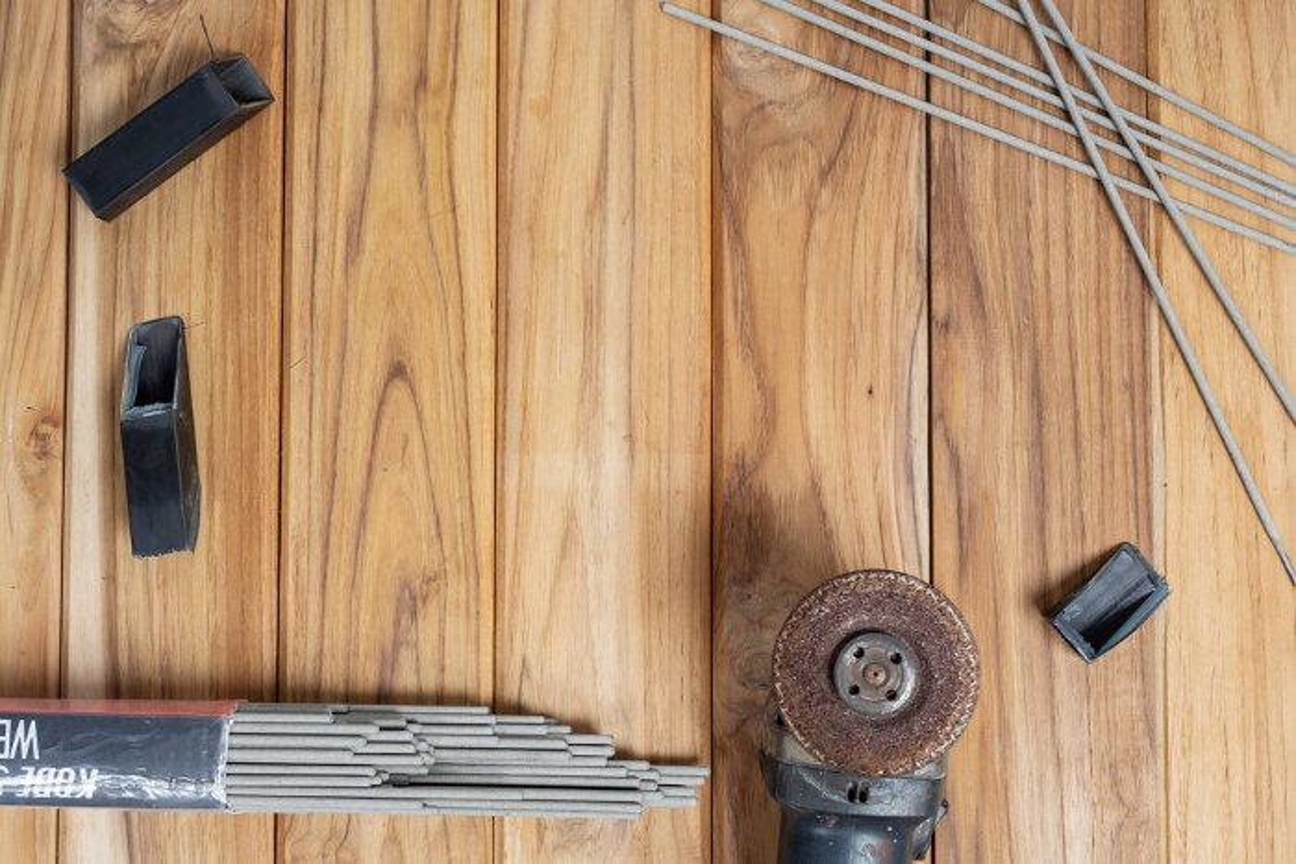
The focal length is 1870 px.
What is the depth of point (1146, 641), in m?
1.028
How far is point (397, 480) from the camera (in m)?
1.034
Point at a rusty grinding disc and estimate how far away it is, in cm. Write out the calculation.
Position in the image: (876, 674)
Edge pixels: (817, 589), (935, 757)
Size in pixels = sqrt((935 - 817)^2 + (757 - 589)^2) = 205 px
Actual size: about 10.0 cm
Distance from the camera = focal length * actual size / size in pixels = 1870 * 10.0 / 205 = 91.2 cm
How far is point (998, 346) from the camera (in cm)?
103.6
